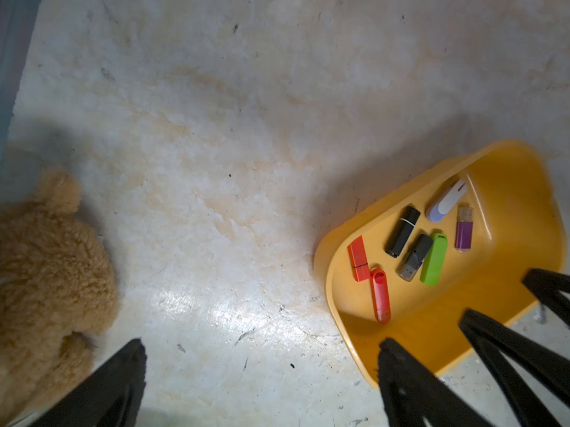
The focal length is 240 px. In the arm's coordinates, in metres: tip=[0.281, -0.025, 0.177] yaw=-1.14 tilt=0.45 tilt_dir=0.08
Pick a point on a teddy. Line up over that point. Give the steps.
Teddy: at (9, 265)
Where the gripper would land: (243, 257)
Error right in the picture ≈ -0.152 m
Error up in the picture ≈ 0.018 m, after correcting for the viewing angle (in raw pixels, the point is below the landing spot)
Picture right, in the arm's axes = (cos(yaw), sin(yaw)) = (cos(-1.14), sin(-1.14)) = (0.418, -0.909)
Picture up, in the arm's axes = (-sin(yaw), cos(yaw)) = (0.909, 0.418)
Move = error right * picture right + error up * picture up = -0.152 * (0.418, -0.909) + 0.018 * (0.909, 0.418) = (-0.047, 0.146) m
Target = tip + move = (0.281, -0.025) + (-0.047, 0.146) = (0.234, 0.121) m
Length of the move = sqrt((-0.047)^2 + 0.146^2) = 0.153 m
Lined up before the move (within 0.02 m)? 0.153 >= 0.02, so no
